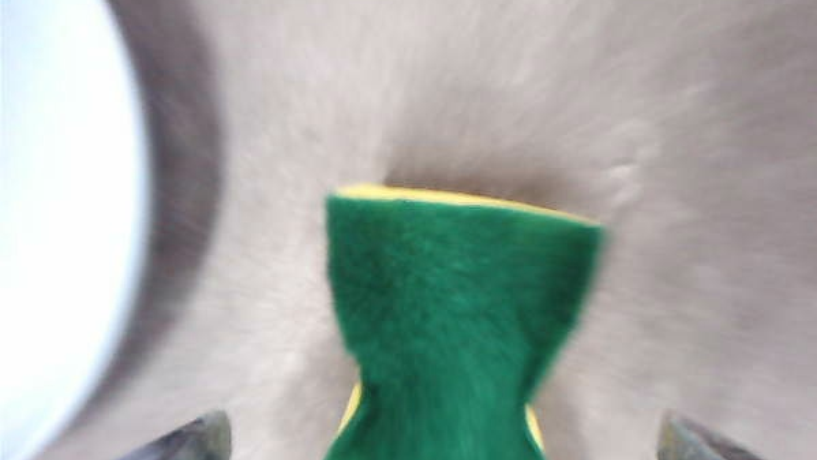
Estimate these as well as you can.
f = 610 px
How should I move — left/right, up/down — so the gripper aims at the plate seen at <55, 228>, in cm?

11.2 centimetres to the left, 3.0 centimetres up.

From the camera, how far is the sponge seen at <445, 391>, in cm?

14.9 centimetres.

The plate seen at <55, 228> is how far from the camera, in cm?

17.8 centimetres.

